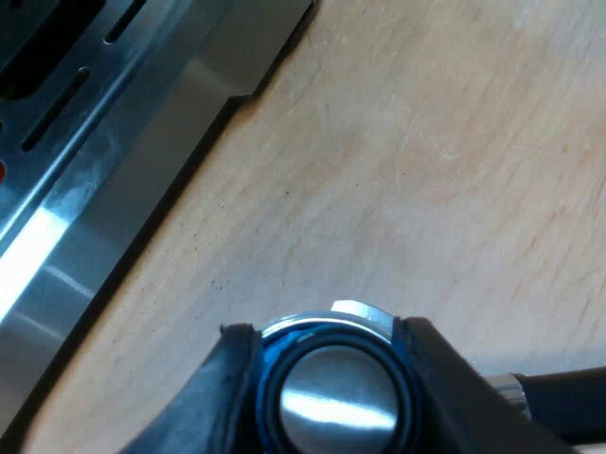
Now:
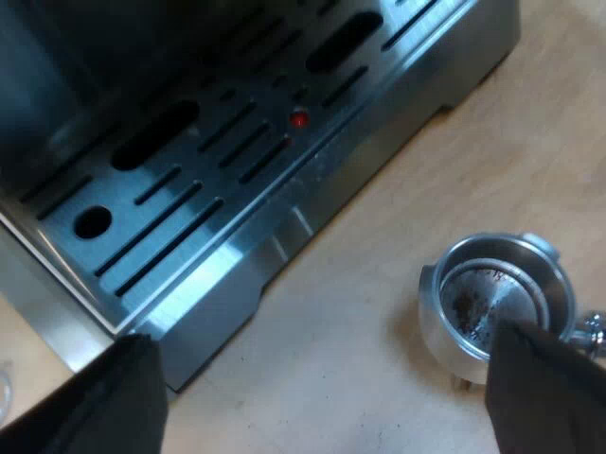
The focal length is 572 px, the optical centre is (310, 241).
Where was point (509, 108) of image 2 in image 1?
[335, 77]
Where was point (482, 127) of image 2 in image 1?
[303, 111]
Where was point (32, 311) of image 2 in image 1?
out of view
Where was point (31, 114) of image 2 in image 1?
out of view
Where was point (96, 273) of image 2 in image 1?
out of view
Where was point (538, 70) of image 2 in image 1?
[364, 16]
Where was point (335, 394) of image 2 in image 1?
out of view
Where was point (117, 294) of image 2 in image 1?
out of view
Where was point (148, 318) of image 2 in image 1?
out of view
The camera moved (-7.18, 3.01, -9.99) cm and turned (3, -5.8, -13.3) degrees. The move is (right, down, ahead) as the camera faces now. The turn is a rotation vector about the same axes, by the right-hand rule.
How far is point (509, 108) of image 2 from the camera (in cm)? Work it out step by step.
Same point in image 1: (335, 77)
Lens distortion: small
Without the rotation = (335, 77) rotated by (-3, 5.8, 13.3) degrees = (426, 124)
Disparity in x = 426 − 509 = -83 px
Pixels from centre = 426 − 310 = 116 px
Depth = (focal length × move right − pixels from centre × move ahead) / disparity = (572 × (-7.18) − 116 × (-9.99)) / (-83) = (-4106.96 − (-1158.84)) / (-83) = -2948.12 / (-83) = 35.5 cm
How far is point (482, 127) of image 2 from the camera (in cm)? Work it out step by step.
Same point in image 1: (303, 111)
Lens distortion: small
Without the rotation = (303, 111) rotated by (-3, 5.8, 13.3) degrees = (387, 150)
Disparity in x = 387 − 482 = -95 px
Pixels from centre = 387 − 310 = 77 px
Depth = (focal length × move right − pixels from centre × move ahead) / disparity = (572 × (-7.18) − 77 × (-9.99)) / (-95) = (-4106.96 − (-769.23)) / (-95) = -3337.73 / (-95) = 35.1 cm
